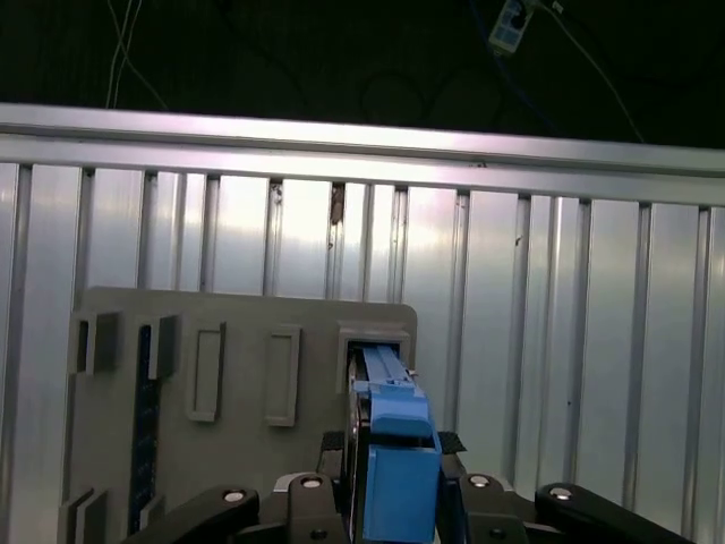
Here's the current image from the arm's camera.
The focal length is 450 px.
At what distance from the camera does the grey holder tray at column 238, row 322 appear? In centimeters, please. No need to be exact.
27 cm
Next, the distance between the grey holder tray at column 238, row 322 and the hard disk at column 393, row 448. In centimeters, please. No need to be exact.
18 cm
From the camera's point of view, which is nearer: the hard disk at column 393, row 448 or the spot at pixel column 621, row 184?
the hard disk at column 393, row 448
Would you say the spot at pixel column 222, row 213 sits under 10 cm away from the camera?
no
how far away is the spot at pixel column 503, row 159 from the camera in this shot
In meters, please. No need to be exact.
0.29 m
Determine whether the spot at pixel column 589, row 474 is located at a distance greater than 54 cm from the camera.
no
